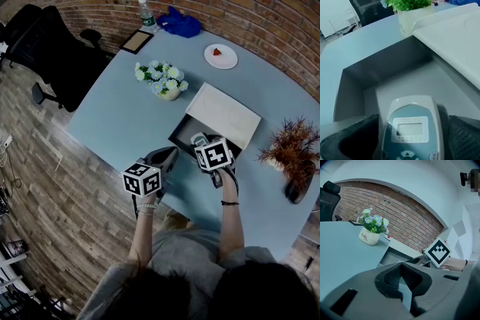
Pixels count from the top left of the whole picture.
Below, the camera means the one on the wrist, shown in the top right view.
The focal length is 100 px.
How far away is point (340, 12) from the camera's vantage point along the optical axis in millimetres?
3292

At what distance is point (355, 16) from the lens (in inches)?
139.51

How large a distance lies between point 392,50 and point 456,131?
0.123 m

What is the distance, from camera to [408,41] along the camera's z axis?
0.143m

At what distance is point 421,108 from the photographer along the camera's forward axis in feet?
0.293

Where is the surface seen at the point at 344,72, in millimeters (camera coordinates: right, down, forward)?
(-80, -9, 143)

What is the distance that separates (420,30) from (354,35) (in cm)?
43.6

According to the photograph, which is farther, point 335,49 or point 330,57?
point 335,49

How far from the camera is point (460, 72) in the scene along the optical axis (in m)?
0.072

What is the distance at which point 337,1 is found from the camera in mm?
2995

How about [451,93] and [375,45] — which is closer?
[451,93]

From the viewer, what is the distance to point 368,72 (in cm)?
16.1

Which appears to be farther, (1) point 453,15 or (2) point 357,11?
(2) point 357,11

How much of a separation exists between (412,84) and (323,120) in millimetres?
165

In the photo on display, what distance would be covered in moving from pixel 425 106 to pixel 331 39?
4.692 meters

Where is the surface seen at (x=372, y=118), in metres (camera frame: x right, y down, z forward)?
(-0.023, 0.032, 0.085)

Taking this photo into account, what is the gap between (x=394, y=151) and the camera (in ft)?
0.254
